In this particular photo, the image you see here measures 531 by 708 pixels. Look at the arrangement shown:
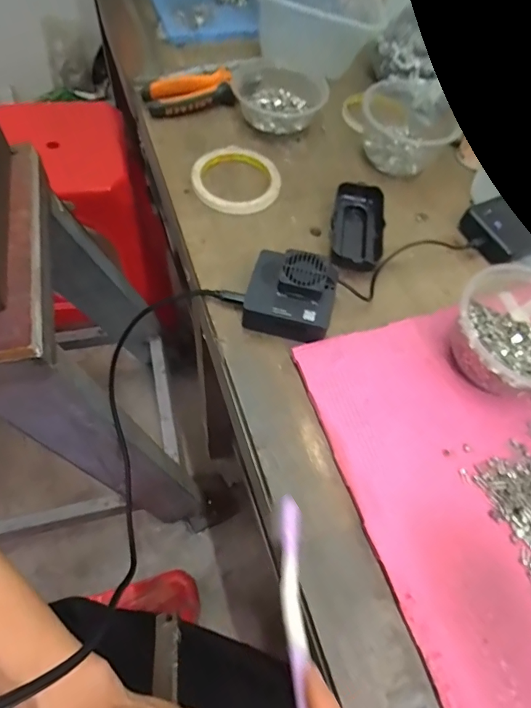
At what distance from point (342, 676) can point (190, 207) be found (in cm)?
43.2

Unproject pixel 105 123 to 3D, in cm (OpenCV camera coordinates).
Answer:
(-34.3, -49.3, 93.9)

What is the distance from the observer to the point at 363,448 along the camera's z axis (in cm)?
35.5

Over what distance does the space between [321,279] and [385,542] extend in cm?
21.7

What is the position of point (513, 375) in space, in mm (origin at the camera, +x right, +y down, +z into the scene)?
(197, 17, 350)

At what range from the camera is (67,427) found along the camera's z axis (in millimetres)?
572

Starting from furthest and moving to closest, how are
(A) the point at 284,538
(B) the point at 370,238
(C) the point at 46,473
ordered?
(C) the point at 46,473, (B) the point at 370,238, (A) the point at 284,538

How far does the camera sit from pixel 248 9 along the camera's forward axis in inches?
27.08

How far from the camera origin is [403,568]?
314 millimetres

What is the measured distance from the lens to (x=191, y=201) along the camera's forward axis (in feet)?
1.57

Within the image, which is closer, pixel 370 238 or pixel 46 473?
pixel 370 238

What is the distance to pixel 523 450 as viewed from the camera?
36.3 cm

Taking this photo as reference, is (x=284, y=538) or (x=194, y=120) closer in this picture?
(x=284, y=538)

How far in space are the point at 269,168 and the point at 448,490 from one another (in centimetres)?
38.2

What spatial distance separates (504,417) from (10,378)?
0.48 metres

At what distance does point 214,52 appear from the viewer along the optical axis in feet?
2.11

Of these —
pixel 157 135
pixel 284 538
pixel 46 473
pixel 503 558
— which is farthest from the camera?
pixel 46 473

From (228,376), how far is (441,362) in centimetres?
19.3

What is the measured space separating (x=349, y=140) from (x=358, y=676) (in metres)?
0.55

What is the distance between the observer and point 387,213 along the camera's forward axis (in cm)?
46.5

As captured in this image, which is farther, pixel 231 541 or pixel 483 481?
pixel 231 541

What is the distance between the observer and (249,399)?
1.241ft

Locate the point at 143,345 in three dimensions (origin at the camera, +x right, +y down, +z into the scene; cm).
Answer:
(-29.2, -2.0, 105.4)
